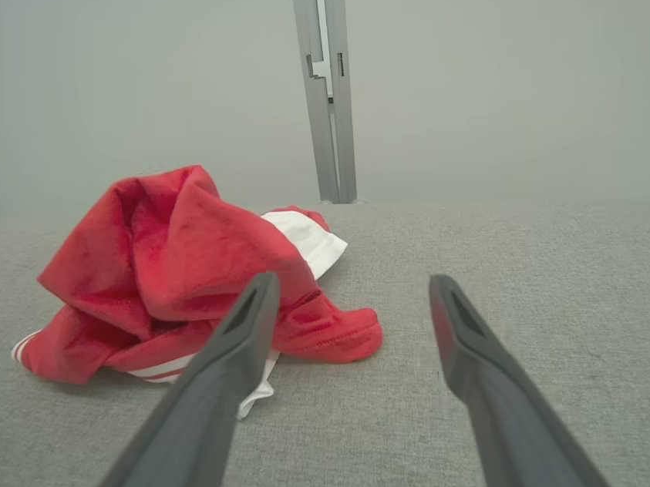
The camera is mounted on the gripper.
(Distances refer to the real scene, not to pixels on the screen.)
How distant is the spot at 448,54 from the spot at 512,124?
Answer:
distance from the spot at 512,124 to the spot at 448,54 is roughly 16.0 cm
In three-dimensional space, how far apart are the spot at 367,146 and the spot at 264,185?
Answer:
The segment joining the spot at 367,146 and the spot at 264,185 has a length of 22.3 cm.
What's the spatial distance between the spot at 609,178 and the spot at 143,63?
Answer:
The straight-line distance between the spot at 609,178 and the spot at 143,63 is 85.7 cm.
